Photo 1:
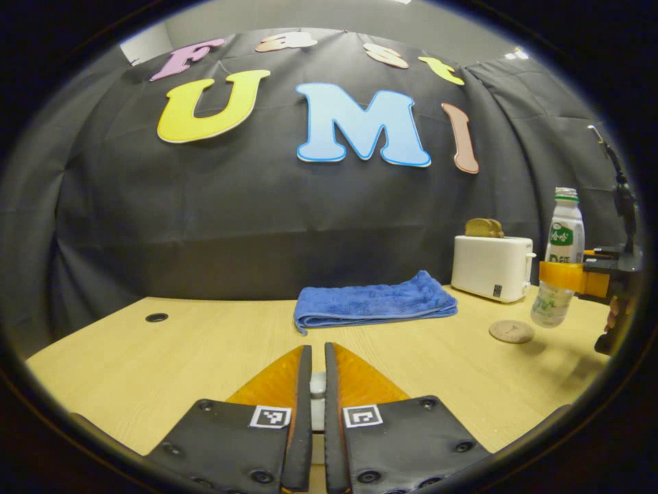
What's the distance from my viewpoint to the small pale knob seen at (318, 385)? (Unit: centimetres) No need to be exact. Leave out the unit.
9
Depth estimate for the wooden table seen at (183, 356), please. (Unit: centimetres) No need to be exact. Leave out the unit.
24
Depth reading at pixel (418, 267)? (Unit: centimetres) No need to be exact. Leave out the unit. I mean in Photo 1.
58
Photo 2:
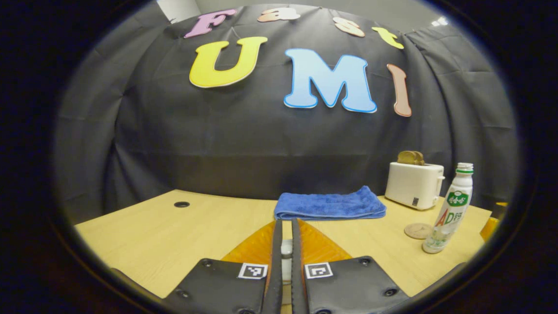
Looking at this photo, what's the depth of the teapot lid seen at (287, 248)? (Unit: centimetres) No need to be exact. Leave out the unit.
8
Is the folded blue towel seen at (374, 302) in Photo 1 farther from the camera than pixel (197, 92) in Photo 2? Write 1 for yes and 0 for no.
0
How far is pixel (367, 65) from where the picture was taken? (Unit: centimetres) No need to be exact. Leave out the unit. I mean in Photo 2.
52
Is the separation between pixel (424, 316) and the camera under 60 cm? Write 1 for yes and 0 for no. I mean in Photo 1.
1
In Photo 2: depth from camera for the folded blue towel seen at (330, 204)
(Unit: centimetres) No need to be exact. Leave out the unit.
44
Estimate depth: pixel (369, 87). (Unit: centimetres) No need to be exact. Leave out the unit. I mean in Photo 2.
53
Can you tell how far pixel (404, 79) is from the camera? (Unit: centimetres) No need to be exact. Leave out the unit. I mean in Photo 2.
53
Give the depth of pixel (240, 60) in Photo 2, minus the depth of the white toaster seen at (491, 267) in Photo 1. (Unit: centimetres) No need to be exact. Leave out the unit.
9
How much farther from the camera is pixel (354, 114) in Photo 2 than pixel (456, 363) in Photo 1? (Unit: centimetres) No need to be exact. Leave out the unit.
31
